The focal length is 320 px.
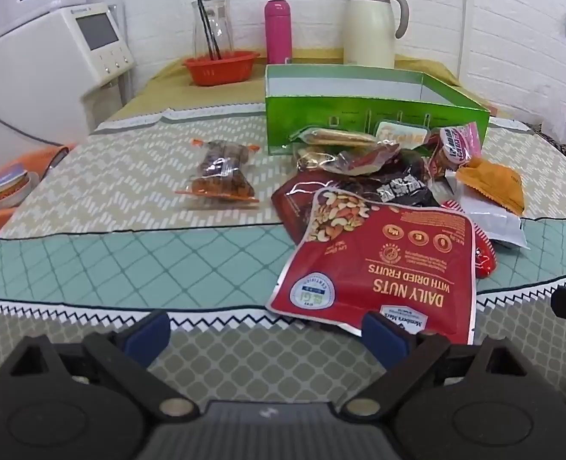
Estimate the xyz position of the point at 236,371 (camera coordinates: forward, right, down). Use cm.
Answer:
(15.8, -2.5, 7.6)

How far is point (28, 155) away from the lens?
0.603m

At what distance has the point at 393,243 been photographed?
0.203m

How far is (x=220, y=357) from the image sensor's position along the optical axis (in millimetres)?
166

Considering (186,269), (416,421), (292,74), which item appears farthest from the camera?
(292,74)

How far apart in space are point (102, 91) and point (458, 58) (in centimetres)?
99.6

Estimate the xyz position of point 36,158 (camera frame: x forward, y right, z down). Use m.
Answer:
(0.594, -0.604, -0.181)

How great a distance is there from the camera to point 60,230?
25.9 centimetres

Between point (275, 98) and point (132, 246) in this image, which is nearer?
point (132, 246)

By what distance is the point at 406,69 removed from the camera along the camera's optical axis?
0.762m

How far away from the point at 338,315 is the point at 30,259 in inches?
10.70

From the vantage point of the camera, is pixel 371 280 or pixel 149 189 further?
pixel 149 189

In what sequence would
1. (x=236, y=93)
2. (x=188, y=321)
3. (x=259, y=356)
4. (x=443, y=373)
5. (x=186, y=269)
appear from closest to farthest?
(x=443, y=373) < (x=259, y=356) < (x=188, y=321) < (x=186, y=269) < (x=236, y=93)

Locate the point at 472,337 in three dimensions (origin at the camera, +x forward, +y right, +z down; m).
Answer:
(0.163, 0.117, 0.065)

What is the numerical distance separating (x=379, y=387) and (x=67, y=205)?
35.1 centimetres

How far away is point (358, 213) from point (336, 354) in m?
0.101

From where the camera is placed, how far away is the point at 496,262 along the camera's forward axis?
0.211 m

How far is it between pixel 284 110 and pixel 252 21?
1.887ft

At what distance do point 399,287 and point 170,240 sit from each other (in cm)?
17.5

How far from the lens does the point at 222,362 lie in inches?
6.41

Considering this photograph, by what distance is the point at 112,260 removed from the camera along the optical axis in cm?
22.7

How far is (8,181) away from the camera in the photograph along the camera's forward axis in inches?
19.63

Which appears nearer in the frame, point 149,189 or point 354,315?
point 354,315
